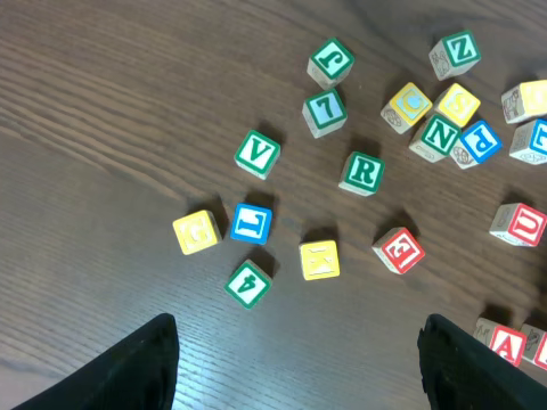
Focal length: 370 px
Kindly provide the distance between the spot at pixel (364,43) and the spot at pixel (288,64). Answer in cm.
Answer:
7.7
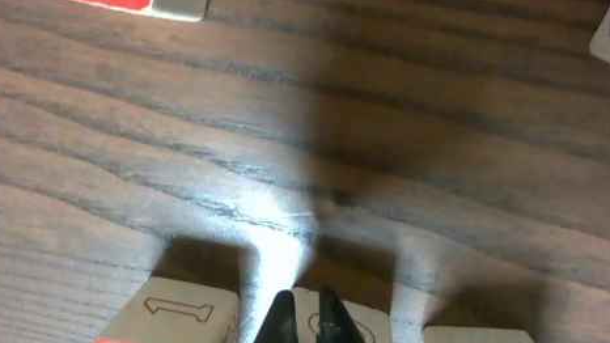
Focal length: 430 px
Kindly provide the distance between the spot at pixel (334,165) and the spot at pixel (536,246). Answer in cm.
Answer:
5.7
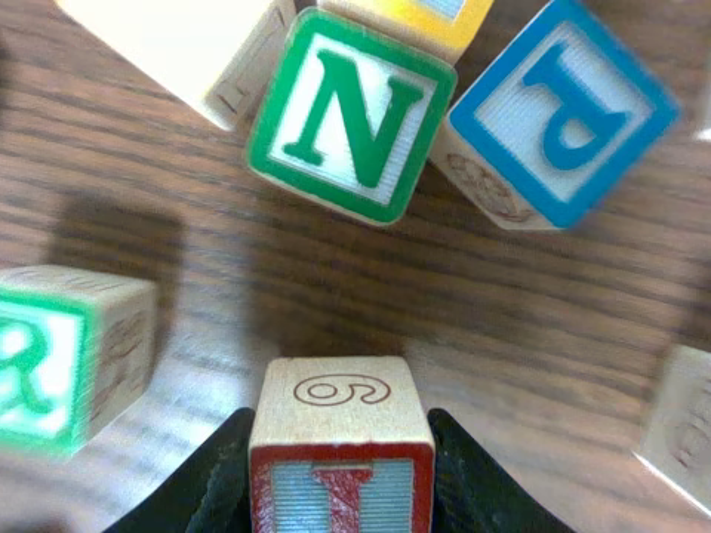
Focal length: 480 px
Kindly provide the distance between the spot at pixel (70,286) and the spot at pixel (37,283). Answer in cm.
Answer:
0.6
